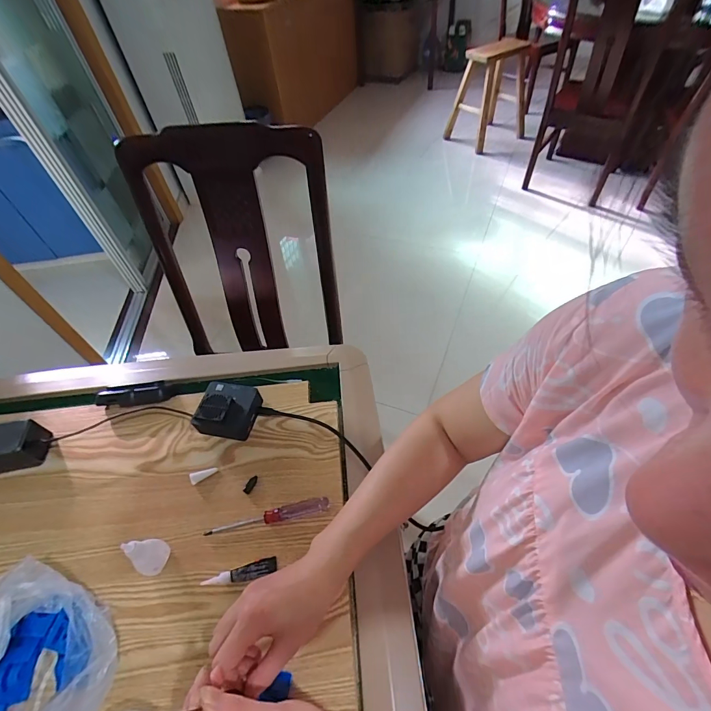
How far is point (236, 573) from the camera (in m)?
0.419
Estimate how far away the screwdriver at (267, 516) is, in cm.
45.6
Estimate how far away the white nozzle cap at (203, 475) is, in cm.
50.1
